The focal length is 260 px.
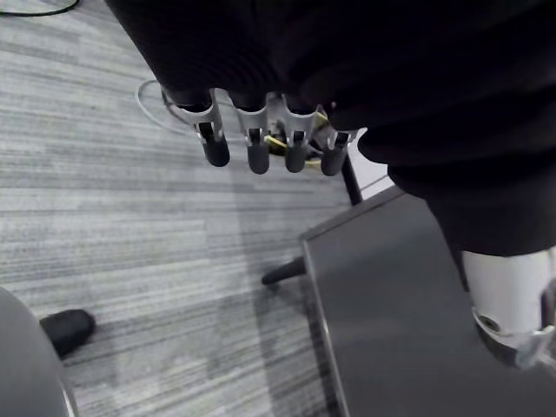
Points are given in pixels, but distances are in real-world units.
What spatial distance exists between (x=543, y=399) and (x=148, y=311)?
1.935 ft

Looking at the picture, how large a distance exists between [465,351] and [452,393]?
52mm

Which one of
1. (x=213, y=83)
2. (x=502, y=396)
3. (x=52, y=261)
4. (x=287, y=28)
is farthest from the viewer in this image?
(x=52, y=261)

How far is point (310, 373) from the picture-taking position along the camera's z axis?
677 millimetres

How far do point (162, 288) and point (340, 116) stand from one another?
0.597 m

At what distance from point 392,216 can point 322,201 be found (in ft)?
1.947

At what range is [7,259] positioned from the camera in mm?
443

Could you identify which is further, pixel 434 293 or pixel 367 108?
pixel 434 293

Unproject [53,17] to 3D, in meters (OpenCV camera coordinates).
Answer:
(-0.581, -0.498, 0.640)

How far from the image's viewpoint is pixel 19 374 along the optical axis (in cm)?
14.5

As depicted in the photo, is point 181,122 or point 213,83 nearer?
point 213,83

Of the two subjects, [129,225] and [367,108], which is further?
[129,225]

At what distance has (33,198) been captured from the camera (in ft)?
1.626

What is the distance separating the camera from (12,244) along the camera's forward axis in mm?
453

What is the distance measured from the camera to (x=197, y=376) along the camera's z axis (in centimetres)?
53.9

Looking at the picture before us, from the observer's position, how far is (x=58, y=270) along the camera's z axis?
18.82 inches

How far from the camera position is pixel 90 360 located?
18.07 inches

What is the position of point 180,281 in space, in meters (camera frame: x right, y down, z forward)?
(-0.234, 0.145, 0.584)

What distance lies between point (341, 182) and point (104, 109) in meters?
0.766

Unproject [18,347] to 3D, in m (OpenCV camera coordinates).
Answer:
(-0.157, 0.078, 0.151)

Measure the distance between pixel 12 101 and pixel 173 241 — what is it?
433 mm

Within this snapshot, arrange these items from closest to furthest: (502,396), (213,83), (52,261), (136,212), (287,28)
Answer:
(287,28) → (213,83) → (502,396) → (52,261) → (136,212)

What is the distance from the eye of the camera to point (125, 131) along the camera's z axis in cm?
64.0
